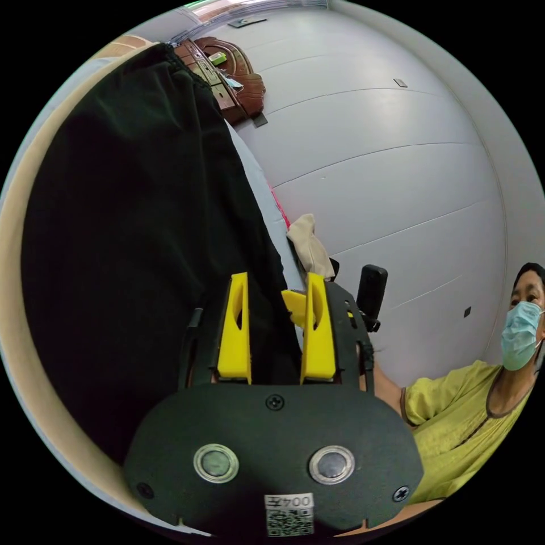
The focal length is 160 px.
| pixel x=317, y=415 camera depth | 1.6 inches |
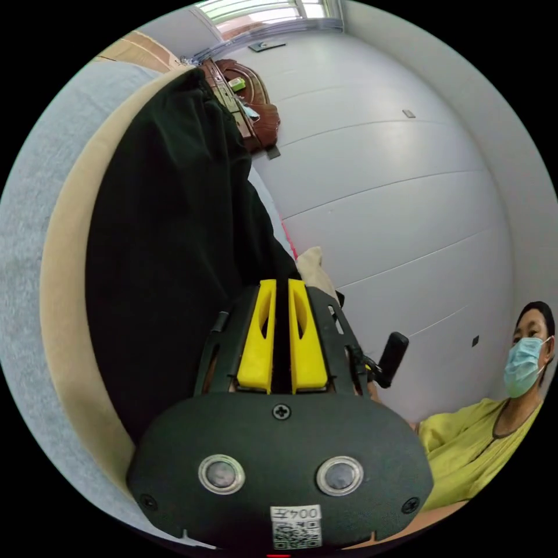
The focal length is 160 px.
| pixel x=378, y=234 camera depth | 33.9 inches |
